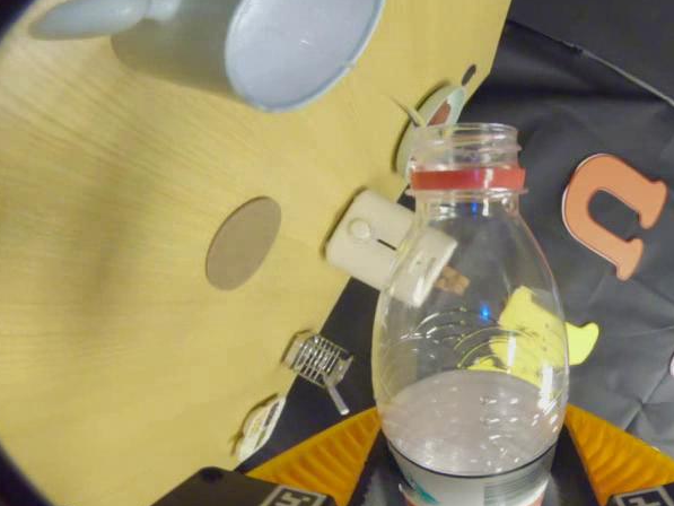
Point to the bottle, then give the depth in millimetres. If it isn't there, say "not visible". [470, 339], 90 mm
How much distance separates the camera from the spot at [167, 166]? Roughly 237 mm
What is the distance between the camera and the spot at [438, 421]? Roughly 94 mm
